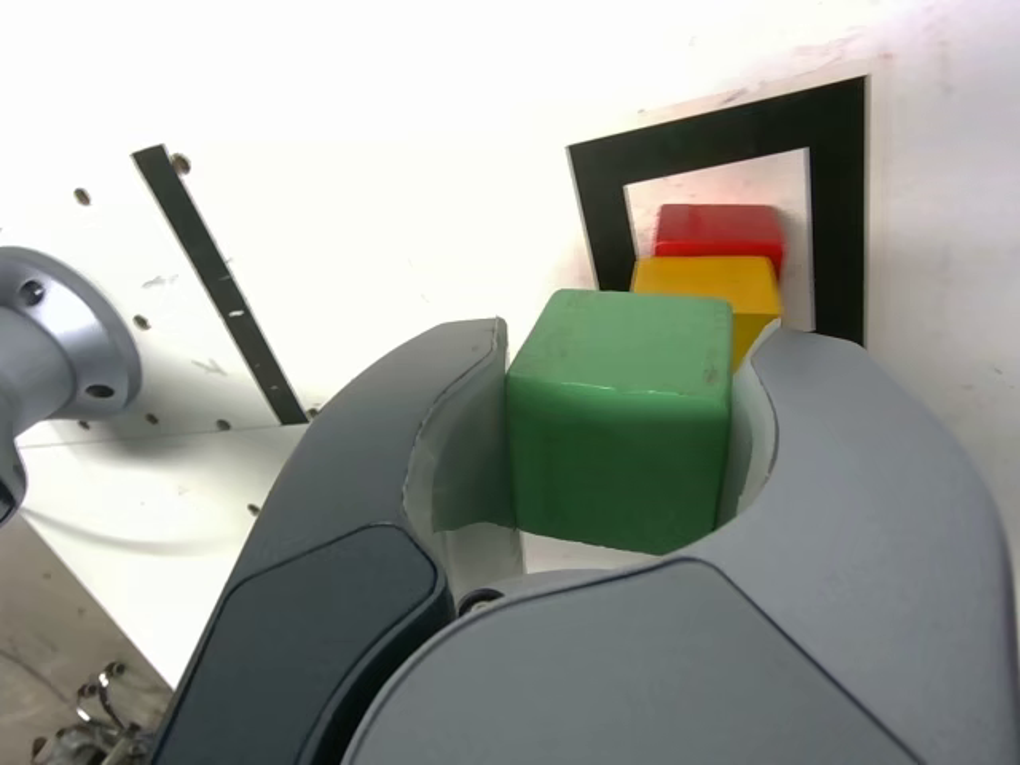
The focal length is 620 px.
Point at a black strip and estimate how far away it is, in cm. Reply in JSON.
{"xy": [215, 278], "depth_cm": 29.9}
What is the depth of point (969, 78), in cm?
18.6
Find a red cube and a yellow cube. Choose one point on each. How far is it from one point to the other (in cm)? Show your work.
Red cube: at (721, 227), depth: about 20.7 cm
Yellow cube: at (711, 284), depth: about 18.3 cm
Difference across the image: about 2.6 cm
Depth difference = 20.7 - 18.3 = 2.4 cm
Distance = sqrt(difference across the image^2 + depth difference^2) = sqrt(2.6^2 + 2.4^2) = 3.5 cm
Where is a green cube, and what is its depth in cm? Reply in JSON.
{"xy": [625, 418], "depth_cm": 10.5}
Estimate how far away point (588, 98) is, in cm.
21.5
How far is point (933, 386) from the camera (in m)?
0.239
